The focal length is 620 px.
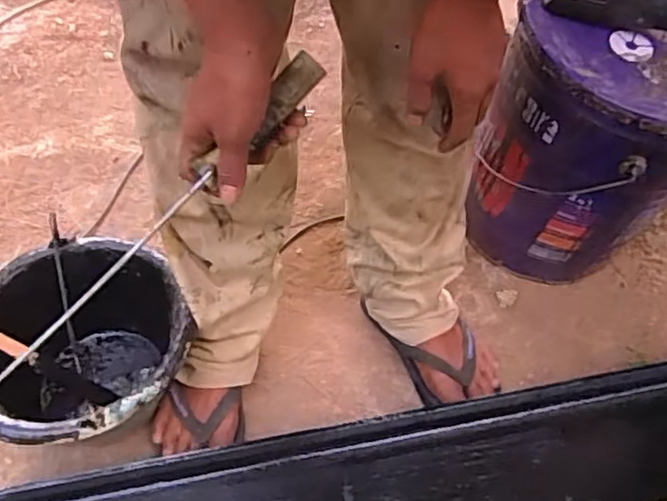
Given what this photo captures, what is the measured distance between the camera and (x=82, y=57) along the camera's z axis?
1.320 metres

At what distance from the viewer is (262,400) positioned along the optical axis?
0.820 m

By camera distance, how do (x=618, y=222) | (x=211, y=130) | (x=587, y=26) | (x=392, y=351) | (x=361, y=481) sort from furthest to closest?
(x=392, y=351), (x=618, y=222), (x=587, y=26), (x=361, y=481), (x=211, y=130)

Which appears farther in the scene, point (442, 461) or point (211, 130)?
point (442, 461)

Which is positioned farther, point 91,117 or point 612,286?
point 91,117

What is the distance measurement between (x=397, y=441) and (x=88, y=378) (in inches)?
16.56

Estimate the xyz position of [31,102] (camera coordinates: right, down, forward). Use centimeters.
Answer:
(-59.8, -29.3, 121.2)

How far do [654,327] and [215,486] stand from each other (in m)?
0.642

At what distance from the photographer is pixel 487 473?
642 mm

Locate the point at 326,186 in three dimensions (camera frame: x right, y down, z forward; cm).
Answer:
(-1.3, -11.5, 109.4)

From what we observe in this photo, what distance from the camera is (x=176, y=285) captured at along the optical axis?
728 mm

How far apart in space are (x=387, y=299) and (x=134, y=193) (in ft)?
1.635

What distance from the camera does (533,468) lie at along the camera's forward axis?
25.44 inches

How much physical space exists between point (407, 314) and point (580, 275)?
0.979 ft

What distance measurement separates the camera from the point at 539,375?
850 mm

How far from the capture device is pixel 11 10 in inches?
57.62

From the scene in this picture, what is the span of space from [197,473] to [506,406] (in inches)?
12.82

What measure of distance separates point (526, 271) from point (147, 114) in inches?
23.09

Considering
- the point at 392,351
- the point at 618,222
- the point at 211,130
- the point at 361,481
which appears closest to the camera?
the point at 211,130

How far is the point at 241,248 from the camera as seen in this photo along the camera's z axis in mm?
735

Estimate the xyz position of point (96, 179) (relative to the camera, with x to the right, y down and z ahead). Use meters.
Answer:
(-0.410, -0.124, 1.072)

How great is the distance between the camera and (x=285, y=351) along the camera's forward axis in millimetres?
874

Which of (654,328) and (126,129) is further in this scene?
(126,129)
